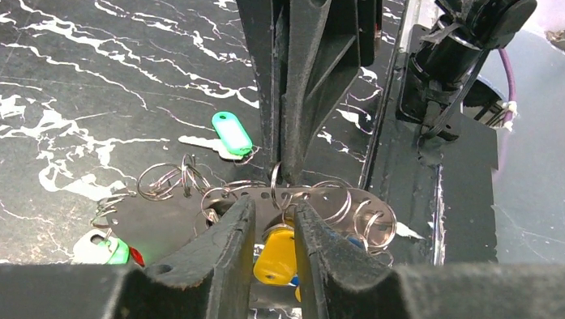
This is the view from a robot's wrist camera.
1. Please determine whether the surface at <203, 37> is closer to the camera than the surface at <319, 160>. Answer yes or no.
No.
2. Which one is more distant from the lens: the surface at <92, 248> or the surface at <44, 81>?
It would be the surface at <44, 81>.
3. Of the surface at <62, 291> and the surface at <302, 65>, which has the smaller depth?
The surface at <62, 291> is nearer the lens.
